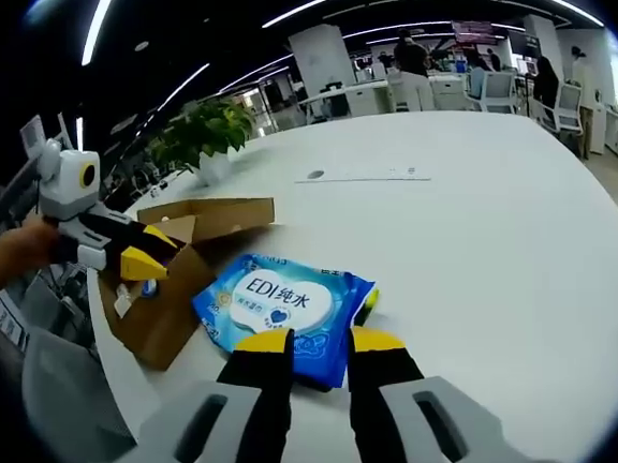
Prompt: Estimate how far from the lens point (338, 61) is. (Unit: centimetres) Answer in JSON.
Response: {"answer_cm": 437.4}

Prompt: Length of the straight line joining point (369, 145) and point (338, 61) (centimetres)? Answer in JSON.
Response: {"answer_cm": 550.9}

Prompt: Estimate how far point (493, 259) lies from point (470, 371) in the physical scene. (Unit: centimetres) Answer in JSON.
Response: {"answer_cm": 13.1}

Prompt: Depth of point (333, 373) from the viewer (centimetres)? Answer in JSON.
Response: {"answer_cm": 13.3}

